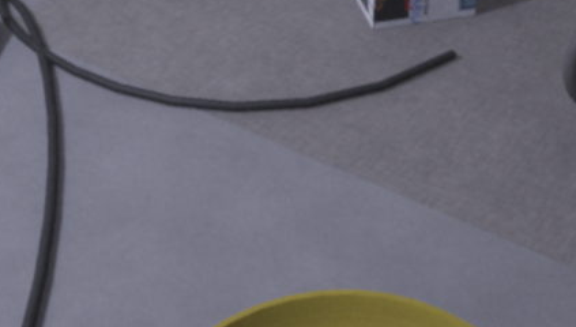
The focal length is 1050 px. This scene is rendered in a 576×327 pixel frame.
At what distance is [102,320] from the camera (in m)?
0.51

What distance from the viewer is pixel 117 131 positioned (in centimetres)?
62.3

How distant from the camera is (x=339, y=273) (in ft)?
1.72

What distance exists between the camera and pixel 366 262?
53.0cm

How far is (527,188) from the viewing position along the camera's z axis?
56.8 centimetres

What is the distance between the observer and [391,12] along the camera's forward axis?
695 mm

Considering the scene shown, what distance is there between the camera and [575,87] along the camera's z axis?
1.885ft
